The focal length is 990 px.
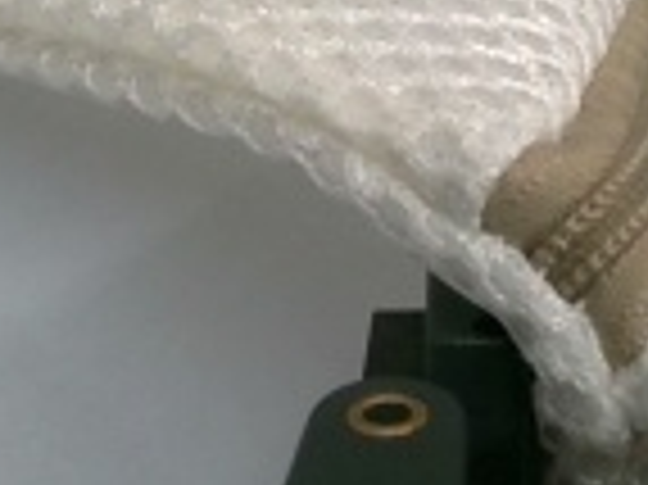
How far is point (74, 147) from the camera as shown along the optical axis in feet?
0.439

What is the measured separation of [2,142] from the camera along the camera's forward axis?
13.2 cm

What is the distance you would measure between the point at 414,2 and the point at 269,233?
0.191 ft

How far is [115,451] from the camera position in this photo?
0.386ft

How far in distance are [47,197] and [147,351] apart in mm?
24

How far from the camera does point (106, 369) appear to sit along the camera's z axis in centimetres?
12.2

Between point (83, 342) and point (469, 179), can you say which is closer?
point (469, 179)

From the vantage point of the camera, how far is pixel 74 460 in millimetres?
116

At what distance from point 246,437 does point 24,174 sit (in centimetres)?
4.4

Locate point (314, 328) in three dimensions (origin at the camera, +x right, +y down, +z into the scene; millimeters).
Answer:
(-1, 11, 131)

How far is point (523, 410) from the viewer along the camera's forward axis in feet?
0.251

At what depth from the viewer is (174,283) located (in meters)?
0.129

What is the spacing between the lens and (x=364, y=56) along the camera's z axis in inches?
2.92

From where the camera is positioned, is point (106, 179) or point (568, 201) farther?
point (106, 179)

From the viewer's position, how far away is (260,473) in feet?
0.394

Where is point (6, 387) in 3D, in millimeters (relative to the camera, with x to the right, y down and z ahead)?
(-35, 16, 118)

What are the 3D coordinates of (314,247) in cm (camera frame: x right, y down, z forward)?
(-0.1, 0.0, 12.8)

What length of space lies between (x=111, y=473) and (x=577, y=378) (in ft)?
0.211

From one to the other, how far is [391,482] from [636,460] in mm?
22

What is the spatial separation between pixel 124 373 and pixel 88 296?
1.1cm
